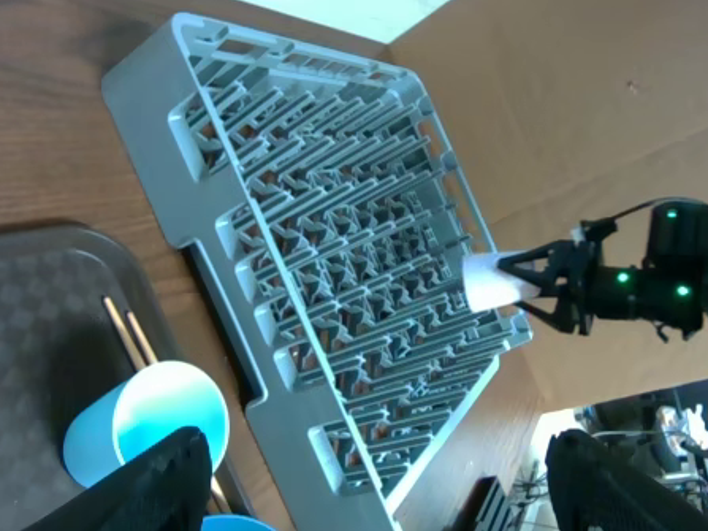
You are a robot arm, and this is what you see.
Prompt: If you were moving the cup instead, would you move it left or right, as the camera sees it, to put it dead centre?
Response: right

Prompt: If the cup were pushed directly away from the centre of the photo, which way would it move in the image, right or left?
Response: left

